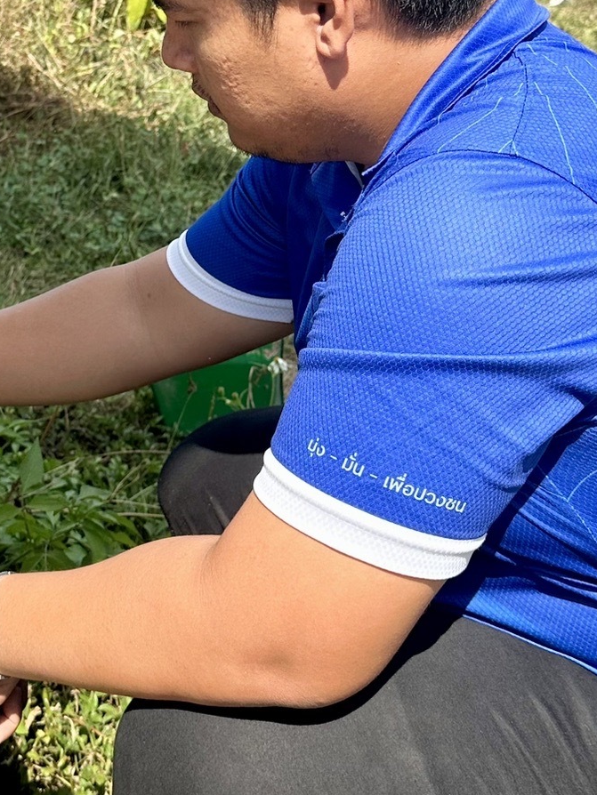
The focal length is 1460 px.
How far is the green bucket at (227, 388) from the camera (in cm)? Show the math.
Opposite edges: (159, 413), (285, 371)
Real size ≈ 28.7 cm
Size in the image = sqrt((285 - 159)^2 + (413 - 371)^2) = 133 px
Depth = focal length * real size / size in the image = 1460 * 28.7 / 133 = 315.1 cm
